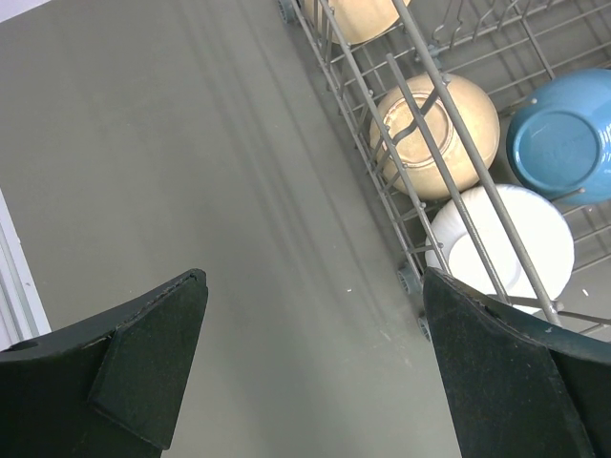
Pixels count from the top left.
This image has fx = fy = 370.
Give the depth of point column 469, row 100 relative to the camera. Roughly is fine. 0.30 meters.
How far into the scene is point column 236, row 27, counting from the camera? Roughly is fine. 0.44 meters.
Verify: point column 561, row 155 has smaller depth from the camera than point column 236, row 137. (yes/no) Yes.
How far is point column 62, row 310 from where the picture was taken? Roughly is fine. 0.41 meters.
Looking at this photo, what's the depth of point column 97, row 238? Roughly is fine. 0.42 meters.
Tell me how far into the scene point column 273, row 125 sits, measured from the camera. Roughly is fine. 0.42 meters.
